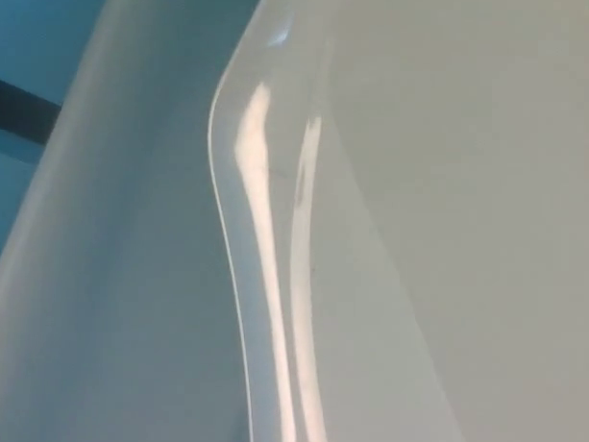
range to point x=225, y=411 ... 48 centimeters.
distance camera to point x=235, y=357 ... 48 centimeters.
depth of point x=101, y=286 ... 43 centimeters.
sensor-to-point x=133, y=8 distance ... 42 centimeters.
